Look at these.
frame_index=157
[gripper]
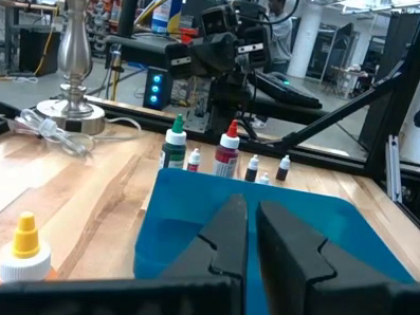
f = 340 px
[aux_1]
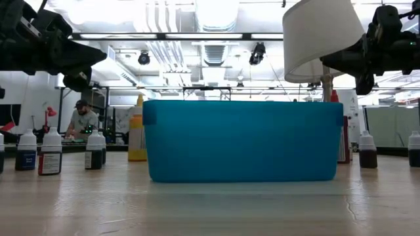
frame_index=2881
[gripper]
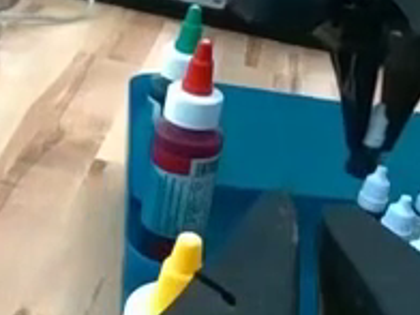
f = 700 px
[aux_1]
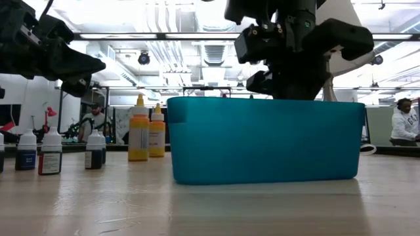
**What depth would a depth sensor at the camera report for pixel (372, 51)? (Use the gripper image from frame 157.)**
about 3947 millimeters

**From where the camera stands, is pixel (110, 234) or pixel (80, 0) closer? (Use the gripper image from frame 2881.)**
pixel (110, 234)

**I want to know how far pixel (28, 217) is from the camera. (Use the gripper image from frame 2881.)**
about 455 millimeters

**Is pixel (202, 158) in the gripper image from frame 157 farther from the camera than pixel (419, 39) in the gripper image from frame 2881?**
yes

